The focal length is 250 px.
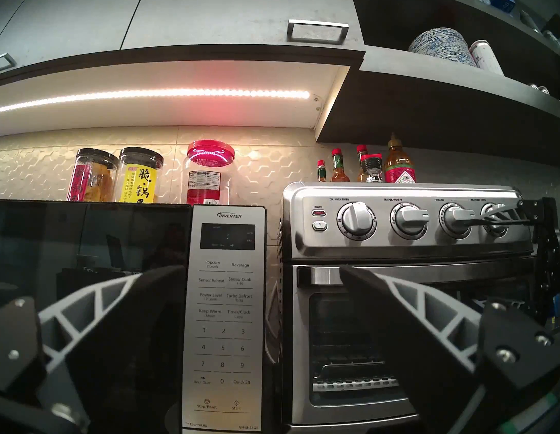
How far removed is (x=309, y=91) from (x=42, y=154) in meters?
0.88

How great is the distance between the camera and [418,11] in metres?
0.65

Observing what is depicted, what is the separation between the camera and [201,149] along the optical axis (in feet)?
1.91

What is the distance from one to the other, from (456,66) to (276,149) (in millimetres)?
505

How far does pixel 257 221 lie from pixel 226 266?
6.1 centimetres

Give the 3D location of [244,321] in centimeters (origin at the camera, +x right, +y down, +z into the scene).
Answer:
(-3.7, 11.2, 26.4)

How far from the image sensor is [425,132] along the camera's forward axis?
2.241 ft

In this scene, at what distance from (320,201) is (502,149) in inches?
33.16

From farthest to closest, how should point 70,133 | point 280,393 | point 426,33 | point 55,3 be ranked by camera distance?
point 70,133 > point 426,33 > point 55,3 > point 280,393

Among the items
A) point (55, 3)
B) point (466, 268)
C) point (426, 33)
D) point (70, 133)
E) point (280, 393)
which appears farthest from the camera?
point (70, 133)

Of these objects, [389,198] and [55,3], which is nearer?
[389,198]

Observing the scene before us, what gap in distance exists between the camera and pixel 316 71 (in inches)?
19.35

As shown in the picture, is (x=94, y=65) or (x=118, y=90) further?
(x=118, y=90)

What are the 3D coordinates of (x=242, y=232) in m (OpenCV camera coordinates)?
(-0.042, 0.018, 0.285)

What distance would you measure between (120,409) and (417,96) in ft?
2.49

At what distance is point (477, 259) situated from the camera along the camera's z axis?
1.078ft

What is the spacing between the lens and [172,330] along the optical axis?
25.4cm

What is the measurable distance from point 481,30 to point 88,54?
3.781ft

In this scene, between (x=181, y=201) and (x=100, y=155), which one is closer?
(x=100, y=155)

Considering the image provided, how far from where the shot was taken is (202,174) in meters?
0.54

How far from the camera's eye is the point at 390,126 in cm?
66.2

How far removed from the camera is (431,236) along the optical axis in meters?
0.32

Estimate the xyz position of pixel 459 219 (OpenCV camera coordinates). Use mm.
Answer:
(231, 5, 307)
